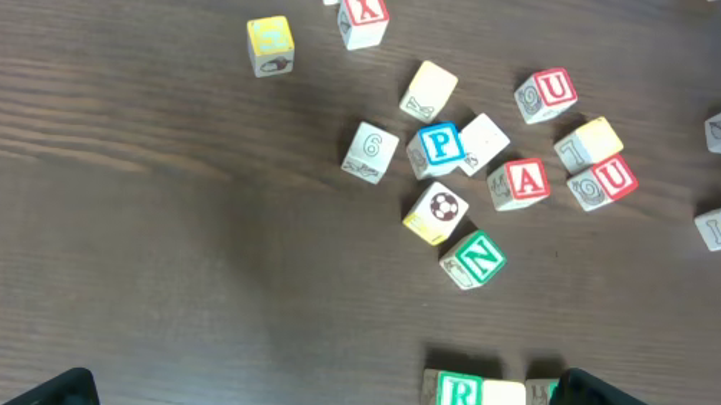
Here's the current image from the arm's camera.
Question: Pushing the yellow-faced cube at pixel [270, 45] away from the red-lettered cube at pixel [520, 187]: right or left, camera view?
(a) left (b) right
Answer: (a) left

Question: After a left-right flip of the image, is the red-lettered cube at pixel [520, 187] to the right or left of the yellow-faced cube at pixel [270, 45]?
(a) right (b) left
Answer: (b) left

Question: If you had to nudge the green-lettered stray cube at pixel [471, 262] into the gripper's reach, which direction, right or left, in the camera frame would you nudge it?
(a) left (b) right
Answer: (a) left

